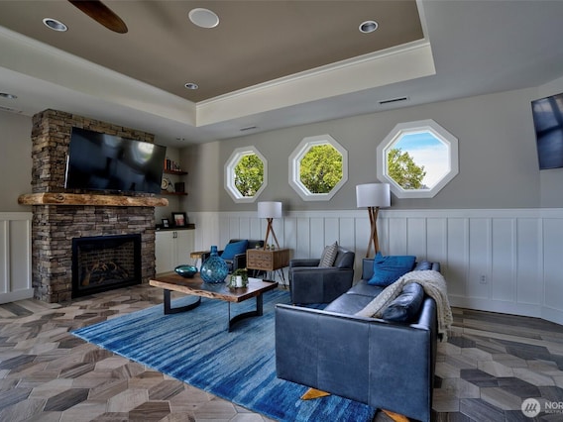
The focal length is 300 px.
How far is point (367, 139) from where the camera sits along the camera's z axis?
14.2 feet

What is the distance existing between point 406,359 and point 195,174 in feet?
18.6

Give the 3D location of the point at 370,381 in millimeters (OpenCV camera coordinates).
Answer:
(504, 966, 1646)

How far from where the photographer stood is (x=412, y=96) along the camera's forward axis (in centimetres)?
362

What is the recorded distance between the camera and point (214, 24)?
2.81m

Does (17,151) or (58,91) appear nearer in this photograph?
(58,91)

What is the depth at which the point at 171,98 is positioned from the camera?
15.2 ft

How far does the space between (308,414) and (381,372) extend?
555 millimetres

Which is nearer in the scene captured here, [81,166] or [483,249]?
[483,249]

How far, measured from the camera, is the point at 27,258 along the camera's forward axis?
4.43 meters

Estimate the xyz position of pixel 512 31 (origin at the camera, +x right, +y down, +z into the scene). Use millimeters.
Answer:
(1873, -1454, 2298)

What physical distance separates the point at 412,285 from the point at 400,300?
1.29 ft

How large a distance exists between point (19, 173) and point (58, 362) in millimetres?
3193

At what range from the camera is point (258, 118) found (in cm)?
455

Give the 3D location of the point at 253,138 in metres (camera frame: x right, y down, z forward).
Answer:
(-0.51, -1.36, 5.53)

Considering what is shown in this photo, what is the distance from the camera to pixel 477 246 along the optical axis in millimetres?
3574

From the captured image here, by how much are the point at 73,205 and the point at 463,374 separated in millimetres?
5100

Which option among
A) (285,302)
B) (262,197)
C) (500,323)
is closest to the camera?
(500,323)

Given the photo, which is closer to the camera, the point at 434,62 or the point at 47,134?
the point at 434,62

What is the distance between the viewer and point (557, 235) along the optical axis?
312 cm

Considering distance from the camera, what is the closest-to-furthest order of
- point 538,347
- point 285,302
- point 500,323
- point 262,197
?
point 538,347 → point 500,323 → point 285,302 → point 262,197

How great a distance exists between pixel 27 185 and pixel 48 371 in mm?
3239

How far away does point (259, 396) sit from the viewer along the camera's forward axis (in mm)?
1988
